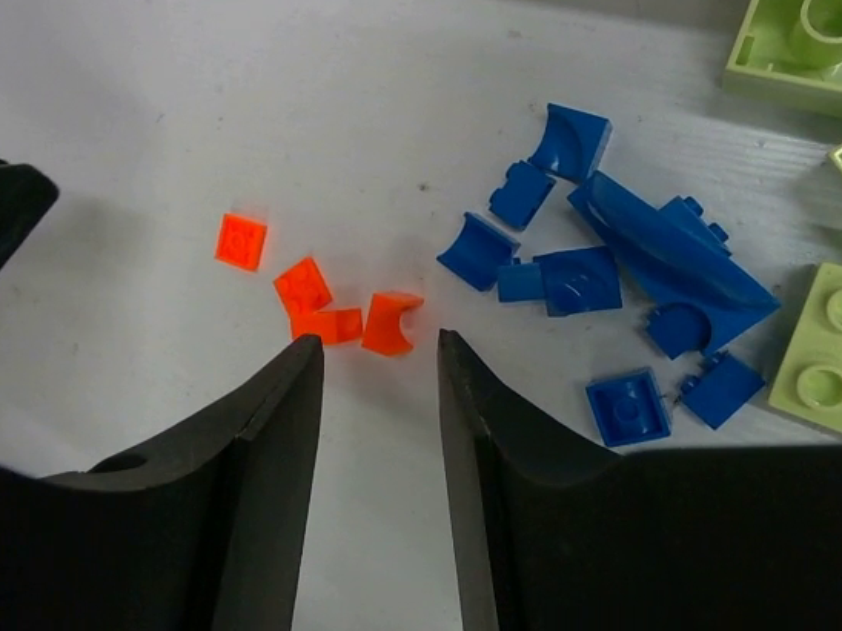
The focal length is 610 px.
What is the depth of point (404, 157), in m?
0.18
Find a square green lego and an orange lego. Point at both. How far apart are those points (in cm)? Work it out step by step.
Square green lego: at (833, 378), depth ≈ 11.7 cm
Orange lego: at (386, 340), depth ≈ 17.7 cm
Gap across the image ≈ 8.9 cm
Depth gap = 17.7 - 11.7 = 6.0 cm
Distance = √(gap across the image² + depth gap²) = √(8.9² + 6.0²) = 10.7 cm
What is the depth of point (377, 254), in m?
0.18
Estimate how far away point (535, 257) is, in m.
0.16
